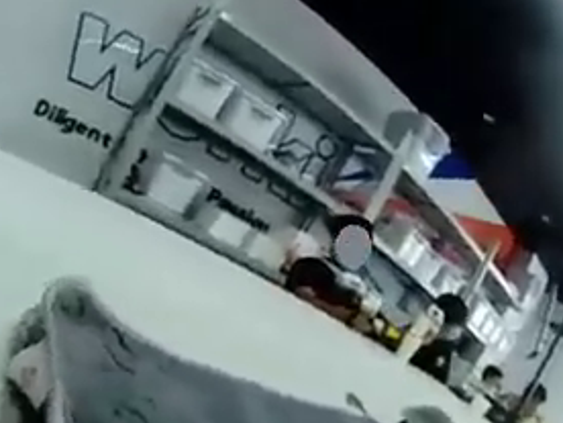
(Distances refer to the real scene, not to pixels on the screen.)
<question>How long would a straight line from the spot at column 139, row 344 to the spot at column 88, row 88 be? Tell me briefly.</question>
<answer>The distance is about 2.63 m.</answer>
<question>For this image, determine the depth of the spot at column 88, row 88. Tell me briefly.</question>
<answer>About 2.47 m.</answer>
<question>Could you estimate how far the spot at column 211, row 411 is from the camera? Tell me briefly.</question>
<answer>Around 0.22 m.</answer>
